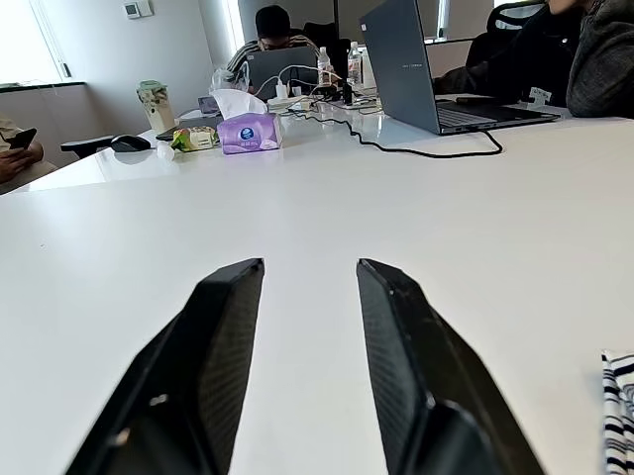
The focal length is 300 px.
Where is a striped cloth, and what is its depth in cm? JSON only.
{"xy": [617, 365], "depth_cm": 14.9}
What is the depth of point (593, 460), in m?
0.119
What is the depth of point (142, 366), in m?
0.059
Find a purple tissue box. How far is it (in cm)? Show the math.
Location: (248, 133)
Endpoints: (219, 135), (278, 129)
Apparent span = √((278 - 219)² + (135 - 129)²) = 59 px
True span ≈ 12.7 cm
Depth = focal length × true span / apparent span = 300 × 12.7 / 59 = 64.6 cm
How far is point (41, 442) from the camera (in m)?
0.149
